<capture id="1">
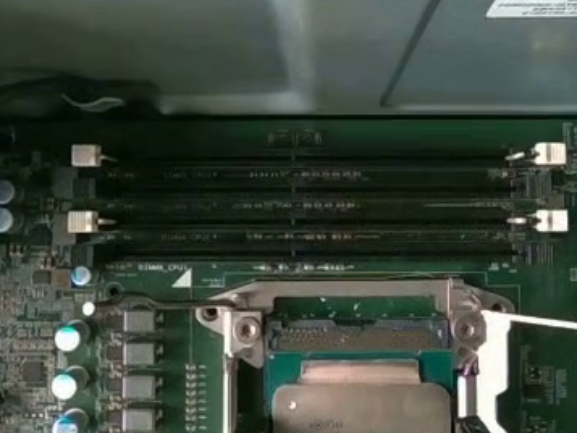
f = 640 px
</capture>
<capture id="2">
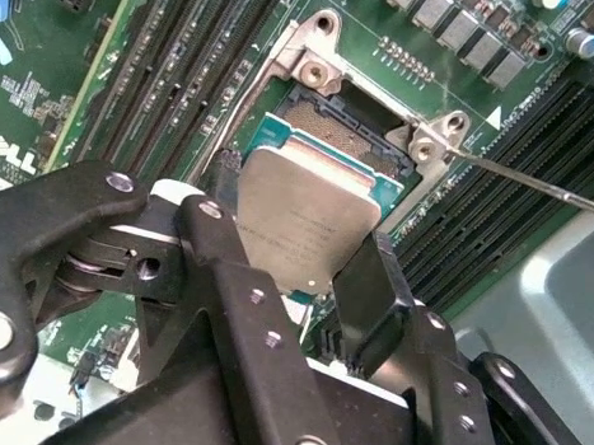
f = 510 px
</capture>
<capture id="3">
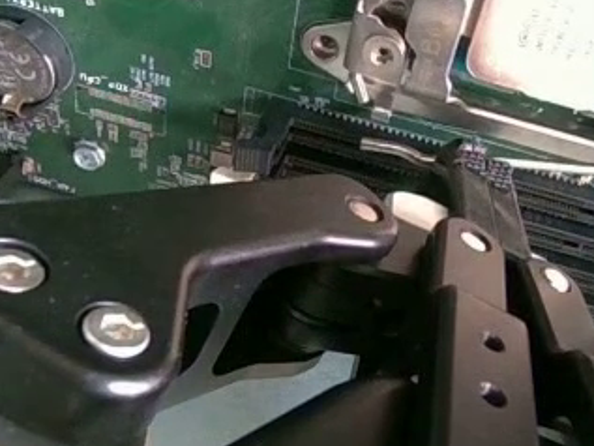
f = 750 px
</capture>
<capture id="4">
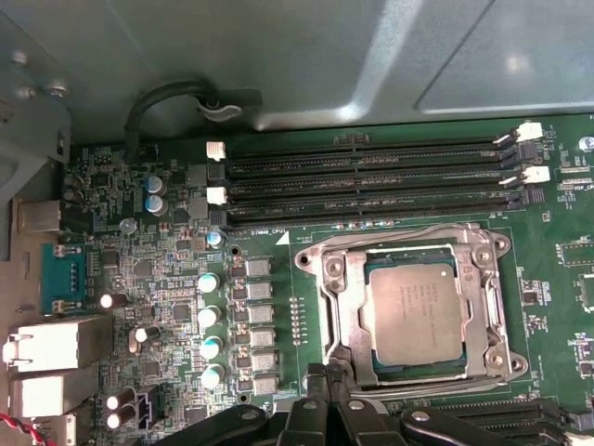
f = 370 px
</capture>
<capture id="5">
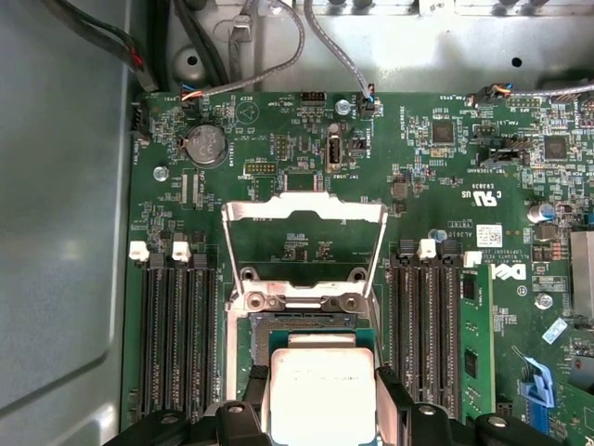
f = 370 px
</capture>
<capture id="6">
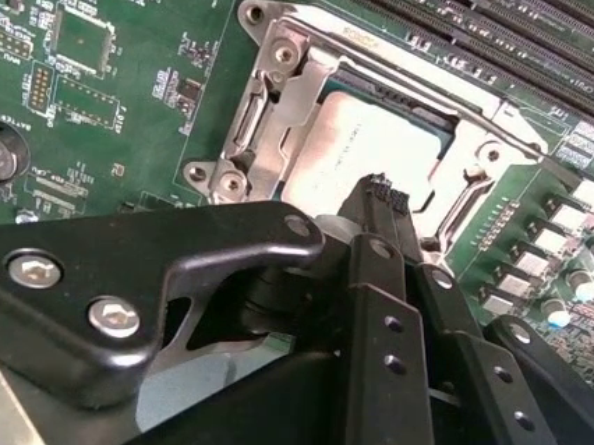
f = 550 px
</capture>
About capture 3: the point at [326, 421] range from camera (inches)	3.2
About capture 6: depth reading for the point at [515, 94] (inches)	6.4
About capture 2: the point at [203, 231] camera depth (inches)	3.9
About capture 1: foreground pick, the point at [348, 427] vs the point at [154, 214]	point at [348, 427]
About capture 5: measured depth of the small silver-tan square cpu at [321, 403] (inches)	5.4
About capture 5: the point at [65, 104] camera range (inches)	5.6
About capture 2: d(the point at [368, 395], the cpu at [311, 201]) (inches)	2.8
